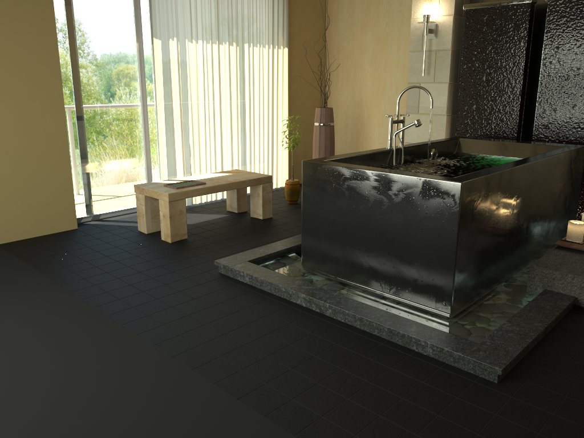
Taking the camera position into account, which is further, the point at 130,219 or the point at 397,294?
the point at 130,219

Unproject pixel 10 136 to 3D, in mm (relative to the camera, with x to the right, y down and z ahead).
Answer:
(-2167, -575, 3893)

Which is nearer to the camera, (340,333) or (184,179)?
(340,333)

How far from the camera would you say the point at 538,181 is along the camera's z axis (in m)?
3.27

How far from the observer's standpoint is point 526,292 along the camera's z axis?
3.01 m

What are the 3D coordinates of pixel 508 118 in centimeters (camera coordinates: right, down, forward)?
(197, -85, 460)

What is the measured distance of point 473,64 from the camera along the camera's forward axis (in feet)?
15.6

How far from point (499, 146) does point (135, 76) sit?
3.32m

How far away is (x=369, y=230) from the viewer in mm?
2911

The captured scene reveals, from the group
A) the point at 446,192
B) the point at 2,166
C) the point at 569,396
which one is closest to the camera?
the point at 569,396

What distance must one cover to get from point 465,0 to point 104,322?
171 inches

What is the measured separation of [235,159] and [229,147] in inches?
5.7

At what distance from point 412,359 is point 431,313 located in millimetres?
499

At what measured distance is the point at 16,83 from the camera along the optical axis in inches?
152

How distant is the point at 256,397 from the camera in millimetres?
2020

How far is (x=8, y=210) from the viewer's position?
3.97 m

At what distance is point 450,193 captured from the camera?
2.52 meters

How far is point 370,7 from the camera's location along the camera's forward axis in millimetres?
5750

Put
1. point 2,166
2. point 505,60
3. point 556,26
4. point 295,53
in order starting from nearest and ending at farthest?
1. point 2,166
2. point 556,26
3. point 505,60
4. point 295,53

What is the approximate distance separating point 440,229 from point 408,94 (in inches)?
118

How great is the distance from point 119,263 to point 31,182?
119cm

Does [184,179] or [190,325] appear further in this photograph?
[184,179]

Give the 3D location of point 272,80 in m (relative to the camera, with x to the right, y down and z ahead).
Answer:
(-0.22, -1.48, 5.70)
